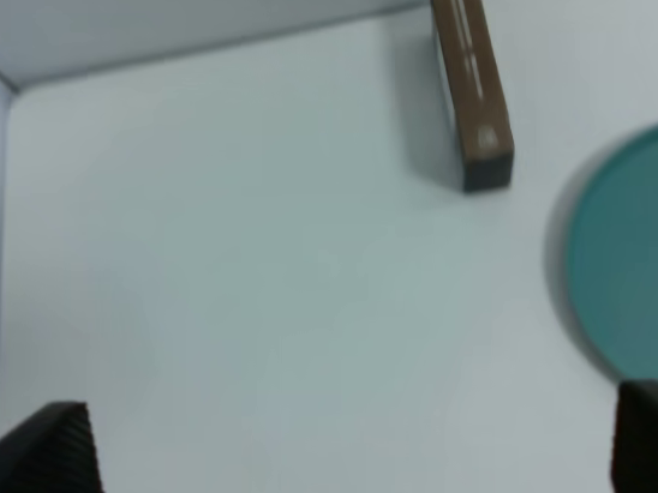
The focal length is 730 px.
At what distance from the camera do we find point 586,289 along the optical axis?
47.8cm

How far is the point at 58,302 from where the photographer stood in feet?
1.80

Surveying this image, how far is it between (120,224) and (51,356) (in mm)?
110

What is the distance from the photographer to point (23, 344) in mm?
547

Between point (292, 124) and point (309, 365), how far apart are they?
0.641ft

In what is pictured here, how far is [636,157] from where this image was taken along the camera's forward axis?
0.51 metres

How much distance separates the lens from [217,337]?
20.28 inches

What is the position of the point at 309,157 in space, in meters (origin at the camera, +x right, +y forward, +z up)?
(-0.015, 0.561, 0.069)

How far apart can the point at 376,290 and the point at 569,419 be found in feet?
0.49

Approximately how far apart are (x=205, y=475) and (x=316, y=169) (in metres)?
0.23

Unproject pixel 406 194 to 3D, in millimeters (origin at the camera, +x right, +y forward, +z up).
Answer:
(57, 535, 38)

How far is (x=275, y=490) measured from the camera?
472 mm

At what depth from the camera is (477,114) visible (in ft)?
1.55

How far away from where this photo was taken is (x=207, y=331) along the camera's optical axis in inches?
20.40

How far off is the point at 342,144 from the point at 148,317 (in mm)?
195

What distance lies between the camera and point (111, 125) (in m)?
0.60

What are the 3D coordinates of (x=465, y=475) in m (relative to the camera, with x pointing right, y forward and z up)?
(0.084, 0.452, -0.141)

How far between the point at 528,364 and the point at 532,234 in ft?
0.30
